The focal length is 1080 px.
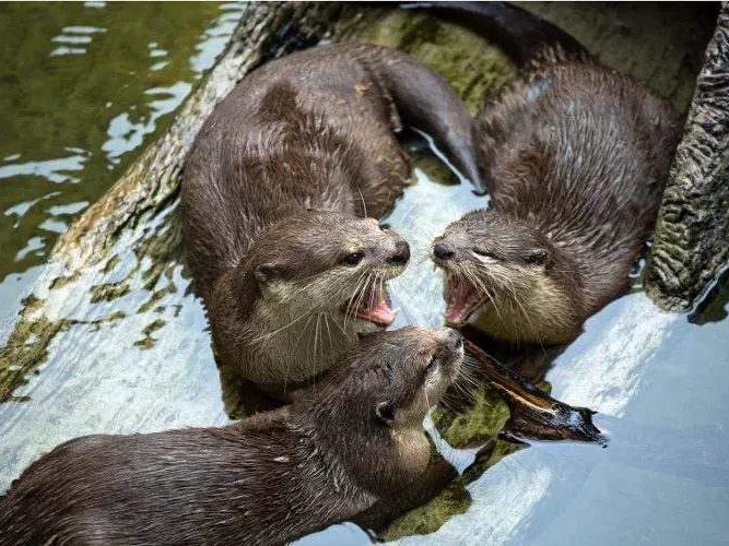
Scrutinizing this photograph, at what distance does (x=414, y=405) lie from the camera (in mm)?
3085

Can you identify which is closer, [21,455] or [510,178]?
[21,455]

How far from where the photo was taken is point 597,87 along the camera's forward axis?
4050 mm

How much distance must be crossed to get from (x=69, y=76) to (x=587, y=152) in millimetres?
2410

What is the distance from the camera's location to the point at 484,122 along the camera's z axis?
166 inches

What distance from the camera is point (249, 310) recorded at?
3345 millimetres

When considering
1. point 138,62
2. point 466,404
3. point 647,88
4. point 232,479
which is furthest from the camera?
point 138,62

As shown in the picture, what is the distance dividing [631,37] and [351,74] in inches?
48.5

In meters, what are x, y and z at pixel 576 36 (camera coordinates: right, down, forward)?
(0.90, -1.01, 4.60)

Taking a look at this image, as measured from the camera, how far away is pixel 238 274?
3404 millimetres

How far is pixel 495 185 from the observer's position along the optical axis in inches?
160

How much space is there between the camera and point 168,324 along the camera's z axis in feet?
12.2

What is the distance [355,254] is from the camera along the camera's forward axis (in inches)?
125

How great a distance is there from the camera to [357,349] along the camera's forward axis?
10.3 ft

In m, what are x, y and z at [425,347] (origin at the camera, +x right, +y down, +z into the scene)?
(0.17, 0.21, 3.08)

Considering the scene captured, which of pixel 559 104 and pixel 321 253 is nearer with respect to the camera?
pixel 321 253

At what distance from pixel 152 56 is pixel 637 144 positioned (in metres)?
2.32

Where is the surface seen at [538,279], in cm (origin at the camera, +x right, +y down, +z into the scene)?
(57, 2, 353)

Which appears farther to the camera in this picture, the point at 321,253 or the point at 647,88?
the point at 647,88

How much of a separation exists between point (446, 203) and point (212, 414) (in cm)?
128

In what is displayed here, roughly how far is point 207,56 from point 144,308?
5.50 feet

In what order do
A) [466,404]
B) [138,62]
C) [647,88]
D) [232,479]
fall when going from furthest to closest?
[138,62]
[647,88]
[466,404]
[232,479]

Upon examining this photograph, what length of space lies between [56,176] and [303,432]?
6.50ft
